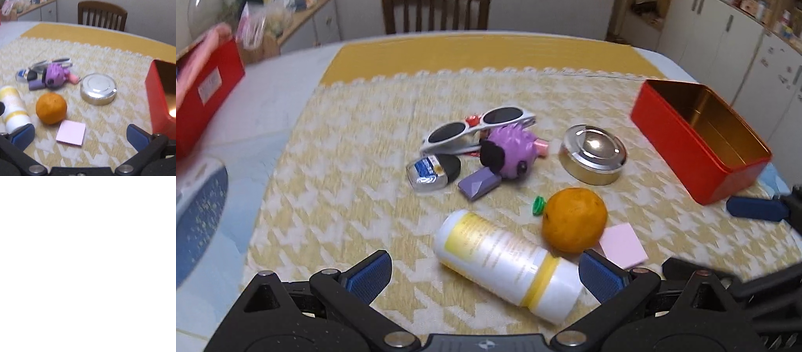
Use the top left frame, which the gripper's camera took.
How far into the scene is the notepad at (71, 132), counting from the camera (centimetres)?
about 23.3 centimetres
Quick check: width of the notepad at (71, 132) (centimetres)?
about 4.1 centimetres
